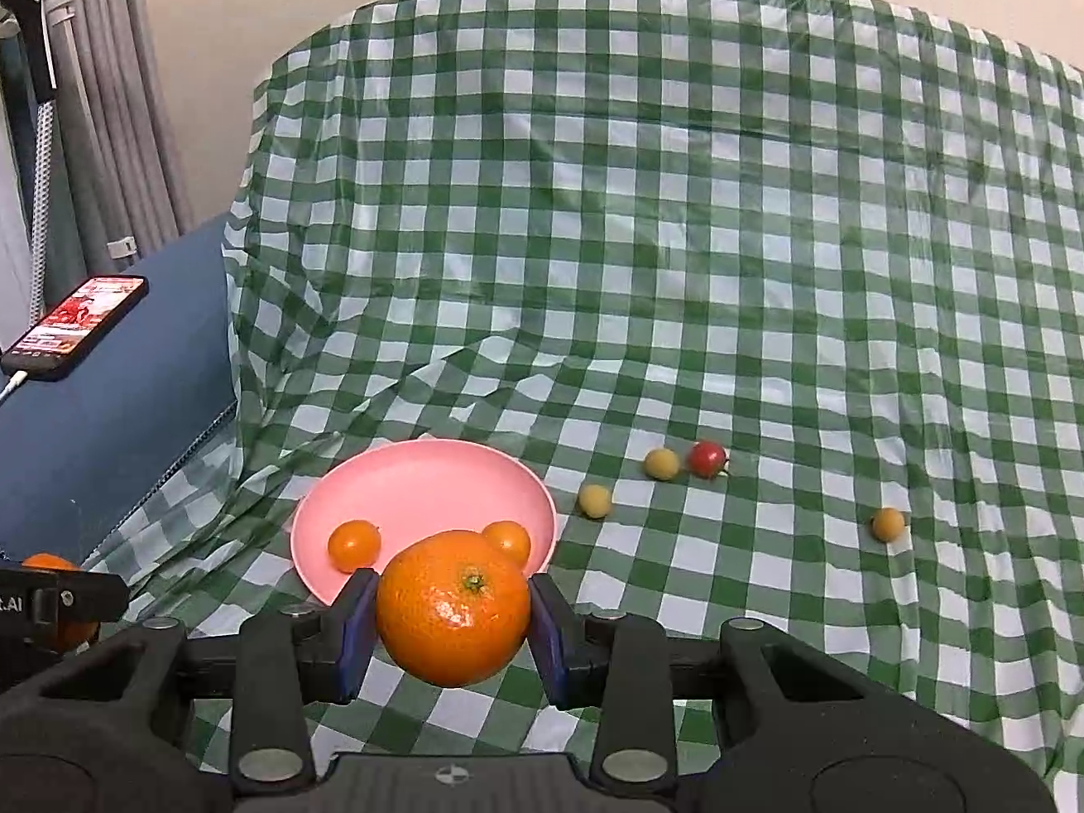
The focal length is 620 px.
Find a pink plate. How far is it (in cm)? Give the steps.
Position in the image: (417, 488)
Endpoints: (291, 532), (550, 496)
Apparent span = √((550 - 291)² + (532 - 496)²) = 261 px
Real span ≈ 20.0 cm
Distance = focal length × real span / apparent span = 620 × 20.0 / 261 = 47.5 cm
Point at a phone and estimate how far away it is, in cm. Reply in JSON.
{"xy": [72, 328], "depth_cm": 45.1}
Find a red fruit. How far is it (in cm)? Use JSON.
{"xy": [707, 459], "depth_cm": 49.1}
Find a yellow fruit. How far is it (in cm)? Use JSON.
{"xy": [596, 500], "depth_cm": 47.6}
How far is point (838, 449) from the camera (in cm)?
49.7
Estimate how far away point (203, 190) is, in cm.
106.9
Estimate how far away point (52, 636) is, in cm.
14.4
